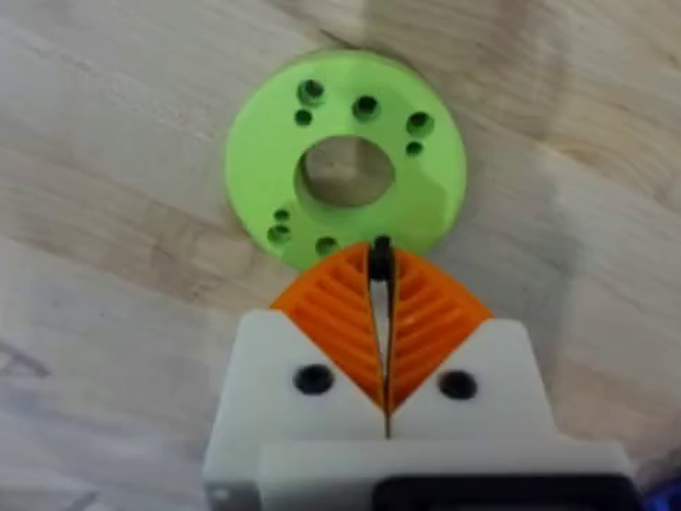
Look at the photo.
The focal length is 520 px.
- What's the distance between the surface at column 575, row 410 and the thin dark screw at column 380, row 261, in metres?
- roughly 0.172 metres
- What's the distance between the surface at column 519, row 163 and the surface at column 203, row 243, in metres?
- roughly 0.138 metres
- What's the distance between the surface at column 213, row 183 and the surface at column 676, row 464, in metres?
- roughly 0.310 metres
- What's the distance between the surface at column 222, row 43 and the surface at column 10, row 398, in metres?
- roughly 0.223 metres
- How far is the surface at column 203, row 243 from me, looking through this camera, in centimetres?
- roughly 23.1 centimetres
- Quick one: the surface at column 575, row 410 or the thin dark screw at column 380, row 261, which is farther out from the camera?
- the surface at column 575, row 410
